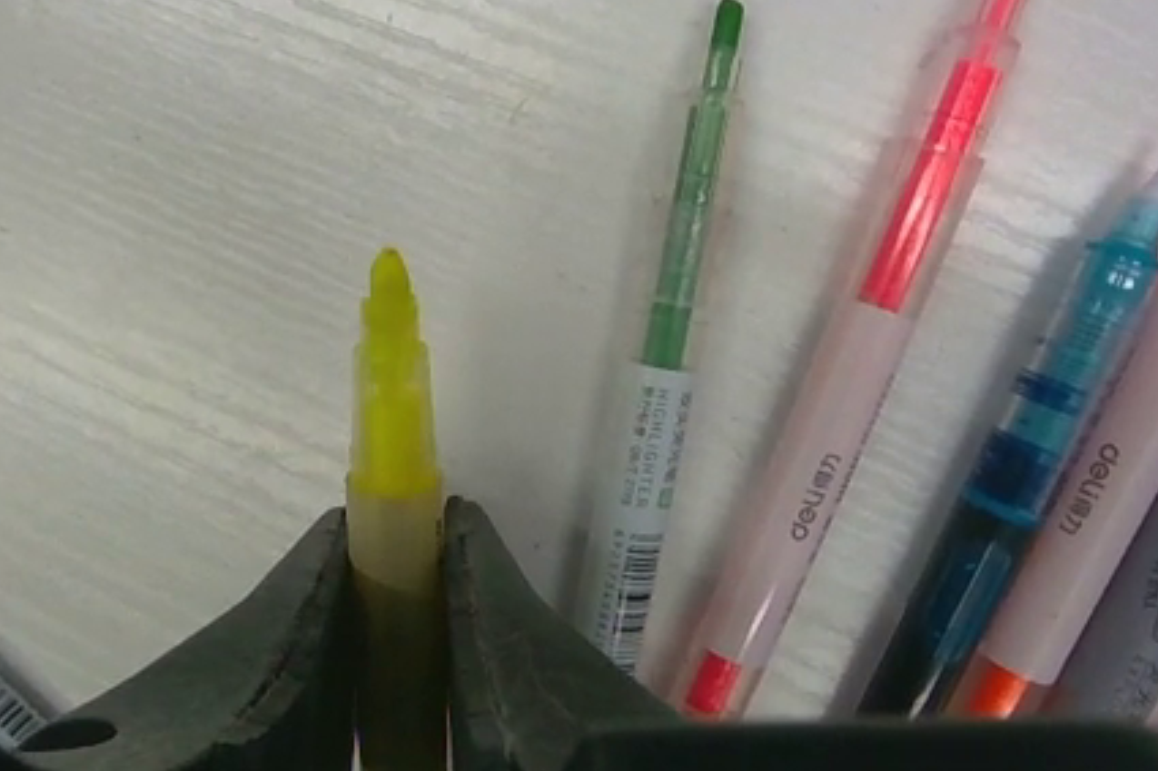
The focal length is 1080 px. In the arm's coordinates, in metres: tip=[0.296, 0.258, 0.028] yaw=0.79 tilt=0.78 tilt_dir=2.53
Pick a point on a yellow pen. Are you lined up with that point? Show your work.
Yellow pen: pixel (396, 478)
Where the gripper would land, going straight down: (403, 529)
Offset right in the image: about 0.004 m
Offset up in the image: about 0.012 m
Image right, in the arm's axes = (cos(yaw), sin(yaw)) = (cos(0.79), sin(0.79)) = (0.704, 0.710)
Image up, in the arm's axes = (-sin(yaw), cos(yaw)) = (-0.710, 0.704)
Move = offset right * image right + offset up * image up = 0.004 * (0.704, 0.710) + 0.012 * (-0.710, 0.704) = (-0.006, 0.011) m
New position = tip + move = (0.296, 0.258) + (-0.006, 0.011) = (0.290, 0.269) m
Distance to move = sqrt((-0.006)^2 + 0.011^2) = 0.013 m
Lined up (within 0.02 m)? 0.013 < 0.02, so yes
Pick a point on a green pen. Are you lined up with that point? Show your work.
Green pen: pixel (638, 480)
Where the gripper would land, going straight down: (403, 529)
Offset right in the image: about 0.033 m
Offset up in the image: about 0.008 m
Image right, in the arm's axes = (cos(yaw), sin(yaw)) = (cos(0.79), sin(0.79)) = (0.704, 0.710)
Image up, in the arm's axes = (-sin(yaw), cos(yaw)) = (-0.710, 0.704)
Move = offset right * image right + offset up * image up = 0.033 * (0.704, 0.710) + 0.008 * (-0.710, 0.704) = (0.018, 0.029) m
New position = tip + move = (0.296, 0.258) + (0.018, 0.029) = (0.314, 0.287) m
Distance to move = sqrt(0.018^2 + 0.029^2) = 0.034 m
Lined up (within 0.02 m)? 0.034 >= 0.02, so no
